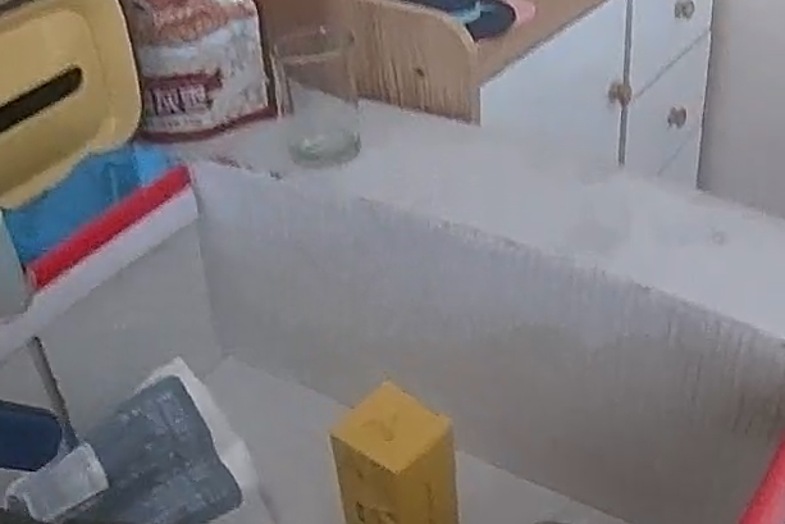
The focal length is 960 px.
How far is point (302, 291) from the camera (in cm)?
40.9
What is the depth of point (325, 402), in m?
0.438
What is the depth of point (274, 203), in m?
0.389
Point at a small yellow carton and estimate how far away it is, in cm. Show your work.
Position in the image: (396, 483)
Endpoints: (339, 497), (455, 473)
Apparent span = sqrt((455 - 339)**2 + (497 - 473)**2) = 118 px
Physical span ~ 4.2 cm
Distance = focal length * physical span / apparent span = 960 * 4.2 / 118 = 34.2 cm
